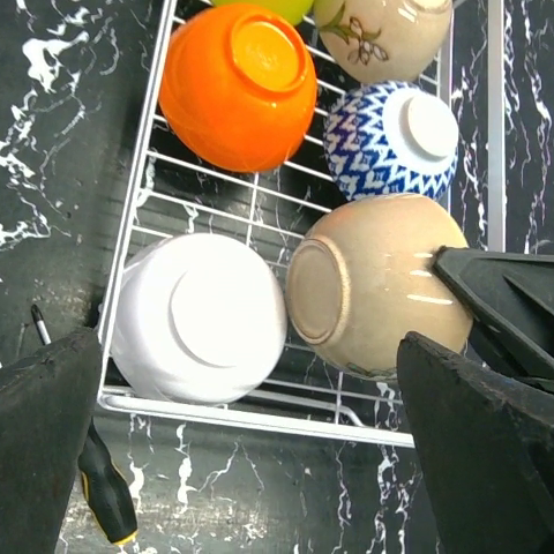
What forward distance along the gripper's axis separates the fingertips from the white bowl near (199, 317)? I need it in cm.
7.1
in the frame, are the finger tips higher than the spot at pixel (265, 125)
no
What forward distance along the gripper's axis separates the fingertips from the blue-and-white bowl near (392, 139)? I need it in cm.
22.0
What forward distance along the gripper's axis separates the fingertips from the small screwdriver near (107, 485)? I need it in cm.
1.5
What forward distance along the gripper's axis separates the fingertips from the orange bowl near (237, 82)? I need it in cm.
20.3
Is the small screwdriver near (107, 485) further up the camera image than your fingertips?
no
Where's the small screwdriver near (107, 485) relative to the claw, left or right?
left
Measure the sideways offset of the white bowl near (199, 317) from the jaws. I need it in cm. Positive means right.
-2.7
